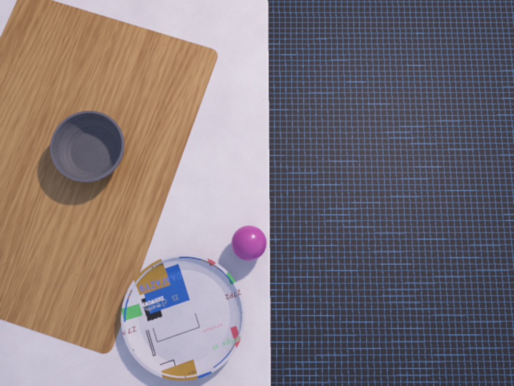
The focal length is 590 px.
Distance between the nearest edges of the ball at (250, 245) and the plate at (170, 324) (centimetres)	2
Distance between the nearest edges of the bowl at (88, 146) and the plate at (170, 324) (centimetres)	11
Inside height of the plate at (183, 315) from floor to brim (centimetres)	1
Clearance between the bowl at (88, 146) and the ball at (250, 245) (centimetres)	15
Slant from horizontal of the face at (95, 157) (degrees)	0
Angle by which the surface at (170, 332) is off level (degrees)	0
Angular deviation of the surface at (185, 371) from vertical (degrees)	59
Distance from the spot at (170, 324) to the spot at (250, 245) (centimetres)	13
